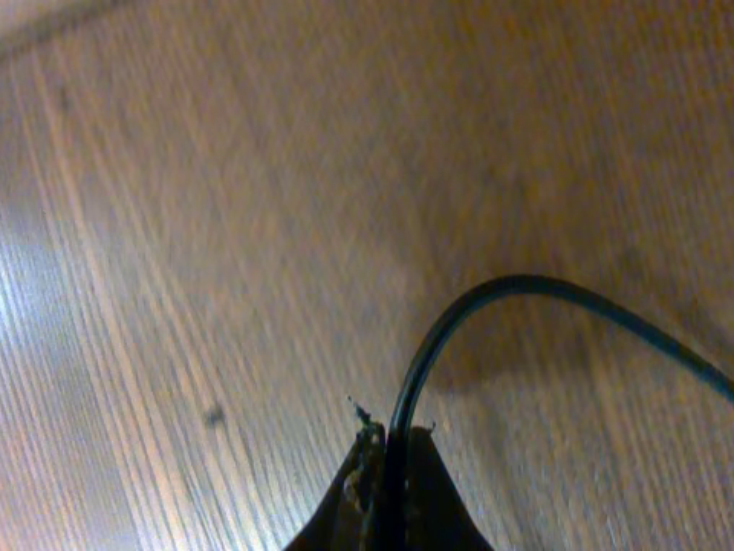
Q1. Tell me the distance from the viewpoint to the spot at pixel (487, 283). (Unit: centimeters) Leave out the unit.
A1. 10.5

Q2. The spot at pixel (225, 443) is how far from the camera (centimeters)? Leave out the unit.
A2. 12.5

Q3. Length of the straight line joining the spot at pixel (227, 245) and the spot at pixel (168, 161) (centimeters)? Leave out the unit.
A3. 2.4

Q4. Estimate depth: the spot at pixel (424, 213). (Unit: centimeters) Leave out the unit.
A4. 10.7

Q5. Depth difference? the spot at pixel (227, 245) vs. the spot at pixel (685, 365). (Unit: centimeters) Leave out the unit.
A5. 2.3

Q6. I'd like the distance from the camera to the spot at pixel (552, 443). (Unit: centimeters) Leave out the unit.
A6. 10.5

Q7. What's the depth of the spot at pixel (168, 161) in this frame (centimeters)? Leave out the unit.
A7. 12.1

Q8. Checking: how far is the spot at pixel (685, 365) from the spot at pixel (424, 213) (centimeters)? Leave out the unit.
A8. 6.3

